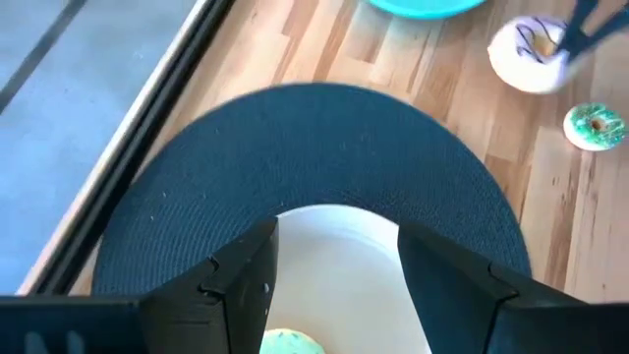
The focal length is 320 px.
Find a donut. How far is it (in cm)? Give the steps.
Position in the image: (595, 129)
Edge pixels: (594, 103), (594, 150)
Apparent size = 150 - 103 = 47 px
True size ≈ 4.7 cm
Depth = focal length · true size / apparent size = 320 · 4.7 / 47 = 32.0 cm
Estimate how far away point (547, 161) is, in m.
0.313
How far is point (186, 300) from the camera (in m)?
0.056
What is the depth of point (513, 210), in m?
0.298
